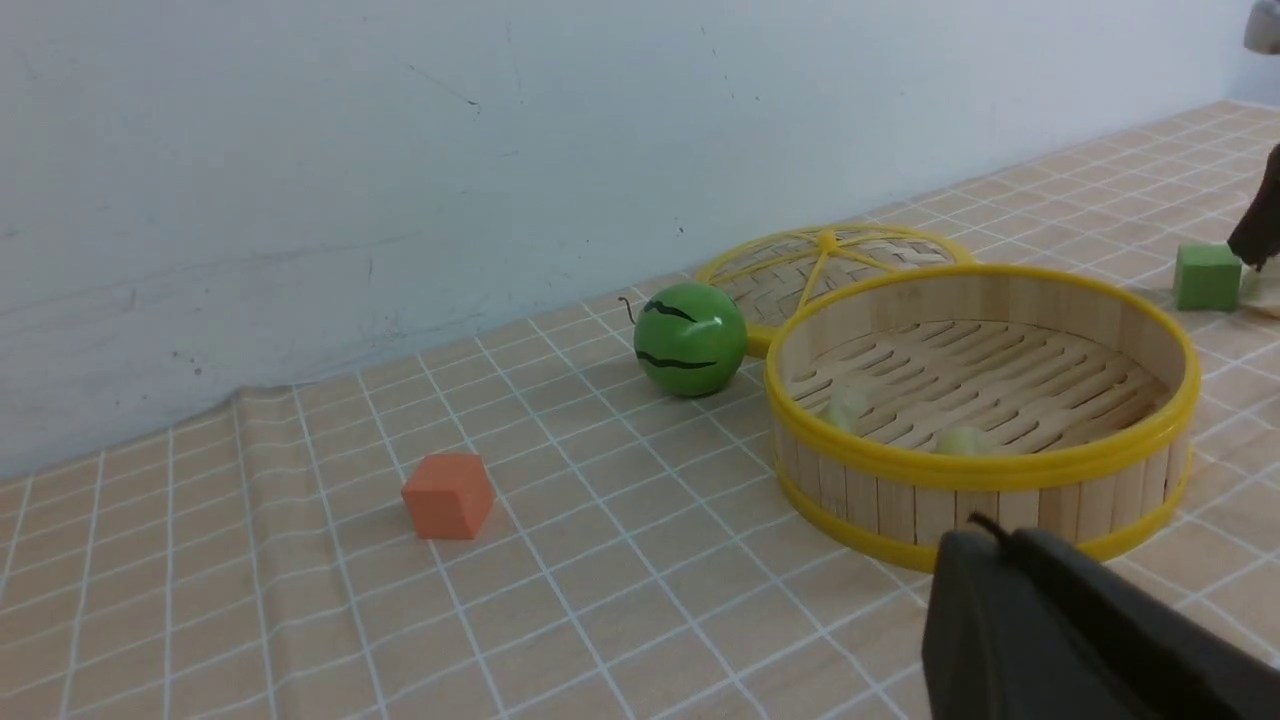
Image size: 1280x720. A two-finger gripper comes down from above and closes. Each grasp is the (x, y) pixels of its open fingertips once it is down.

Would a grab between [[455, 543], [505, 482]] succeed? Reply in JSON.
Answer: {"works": true}

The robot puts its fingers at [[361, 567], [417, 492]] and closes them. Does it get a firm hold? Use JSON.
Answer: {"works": false, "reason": "slips"}

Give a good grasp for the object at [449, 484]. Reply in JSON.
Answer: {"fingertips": [[389, 511], [520, 506]]}

